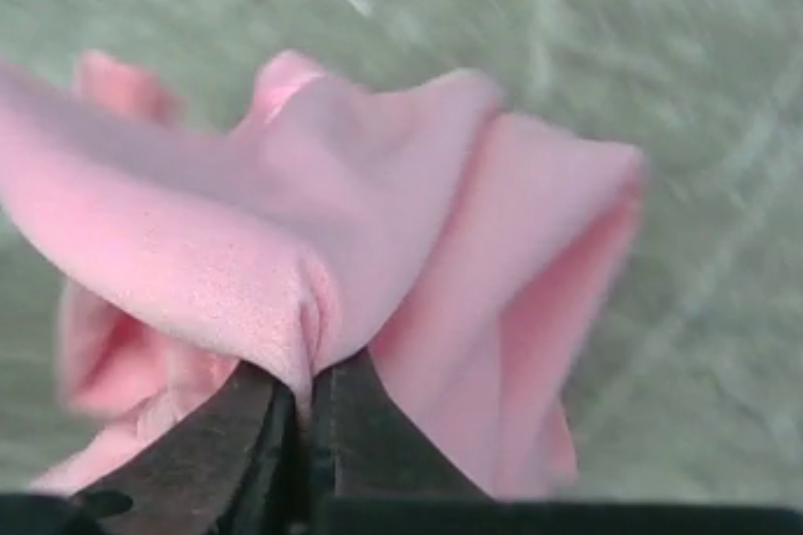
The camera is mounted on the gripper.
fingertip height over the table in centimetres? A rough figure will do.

The drop is 27 centimetres.

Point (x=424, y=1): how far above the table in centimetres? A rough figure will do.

It's 0 centimetres up.

